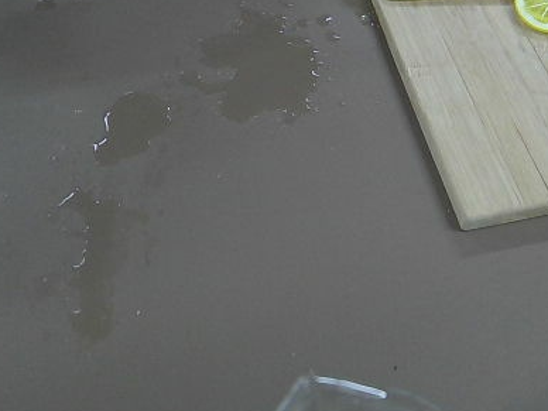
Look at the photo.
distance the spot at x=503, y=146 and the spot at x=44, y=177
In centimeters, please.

~35.1 centimeters

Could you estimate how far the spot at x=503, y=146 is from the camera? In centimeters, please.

~47.3 centimeters

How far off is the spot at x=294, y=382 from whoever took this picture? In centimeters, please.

~41.0 centimeters

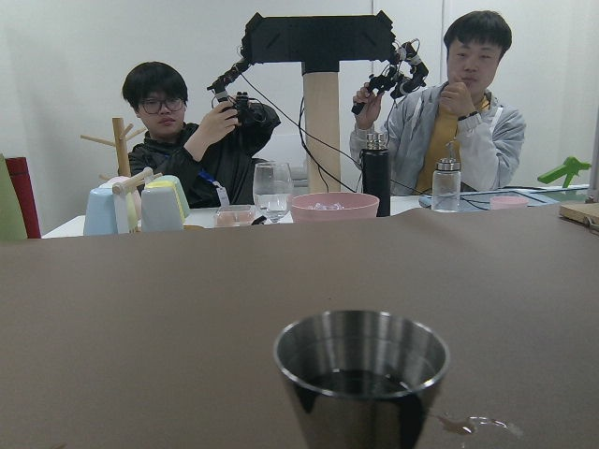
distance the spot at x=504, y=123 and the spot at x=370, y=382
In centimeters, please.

~156.9 centimeters

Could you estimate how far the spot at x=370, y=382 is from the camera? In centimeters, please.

~13.3 centimeters

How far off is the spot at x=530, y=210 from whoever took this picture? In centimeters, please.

~75.4 centimeters

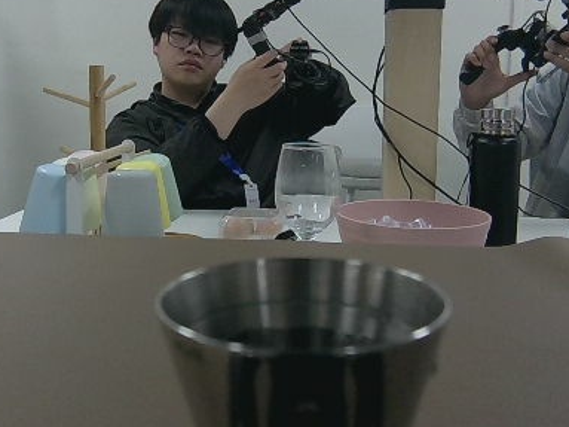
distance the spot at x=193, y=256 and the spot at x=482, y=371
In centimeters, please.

~31.4 centimeters

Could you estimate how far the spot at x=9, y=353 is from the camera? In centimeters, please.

~42.1 centimeters

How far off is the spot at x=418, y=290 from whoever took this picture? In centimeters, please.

~24.8 centimeters

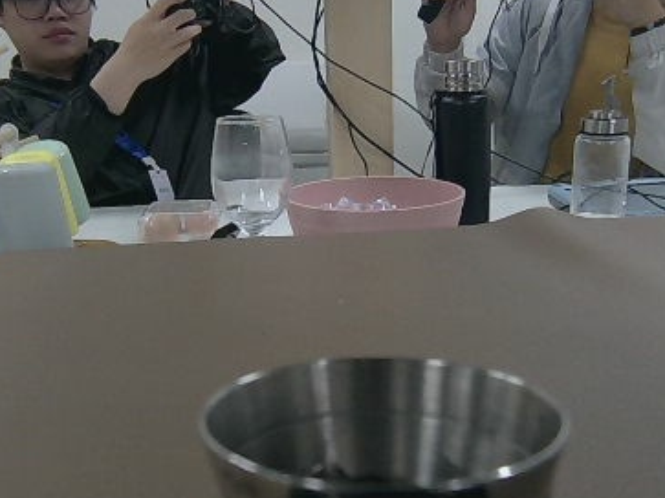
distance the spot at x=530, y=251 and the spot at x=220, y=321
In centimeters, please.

~25.9 centimeters

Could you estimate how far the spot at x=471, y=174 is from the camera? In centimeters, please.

~107.6 centimeters

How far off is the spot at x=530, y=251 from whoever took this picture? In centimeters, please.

~65.0 centimeters

